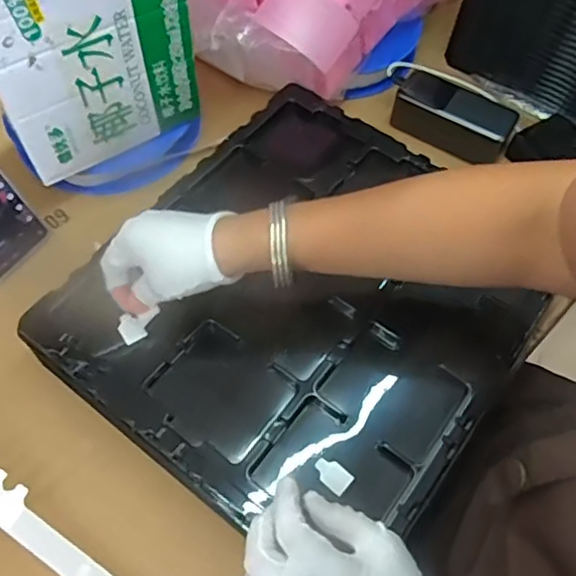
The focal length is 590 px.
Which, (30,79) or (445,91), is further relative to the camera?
(445,91)

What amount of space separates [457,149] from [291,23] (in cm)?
23.8

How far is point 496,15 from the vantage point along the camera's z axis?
0.824 m

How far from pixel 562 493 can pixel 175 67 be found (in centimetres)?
48.9

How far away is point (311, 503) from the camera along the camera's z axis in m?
0.403

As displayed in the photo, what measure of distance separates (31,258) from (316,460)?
34.7 centimetres

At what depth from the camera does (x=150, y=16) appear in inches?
20.41

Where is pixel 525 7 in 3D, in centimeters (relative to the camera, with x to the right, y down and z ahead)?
(31.5, -37.2, 78.5)

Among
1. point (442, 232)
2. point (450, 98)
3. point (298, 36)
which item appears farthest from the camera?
point (450, 98)

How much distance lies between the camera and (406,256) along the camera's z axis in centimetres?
42.4

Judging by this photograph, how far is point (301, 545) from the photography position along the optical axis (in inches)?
14.43

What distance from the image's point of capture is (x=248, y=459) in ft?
1.446

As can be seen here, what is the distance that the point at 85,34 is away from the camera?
19.44 inches

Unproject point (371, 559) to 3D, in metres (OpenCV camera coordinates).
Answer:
(0.053, 0.171, 0.372)

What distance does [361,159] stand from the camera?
0.590 m

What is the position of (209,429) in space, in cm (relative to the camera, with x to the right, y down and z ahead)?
(-6.0, 10.9, 45.4)

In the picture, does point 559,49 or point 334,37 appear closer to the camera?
point 334,37

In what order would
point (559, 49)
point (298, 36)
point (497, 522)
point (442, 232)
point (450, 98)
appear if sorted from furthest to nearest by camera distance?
1. point (559, 49)
2. point (450, 98)
3. point (298, 36)
4. point (442, 232)
5. point (497, 522)

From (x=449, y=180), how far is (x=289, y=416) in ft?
0.693

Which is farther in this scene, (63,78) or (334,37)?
(334,37)

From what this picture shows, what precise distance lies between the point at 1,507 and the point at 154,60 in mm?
403

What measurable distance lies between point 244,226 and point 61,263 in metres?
0.242

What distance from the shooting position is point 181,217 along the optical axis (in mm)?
457
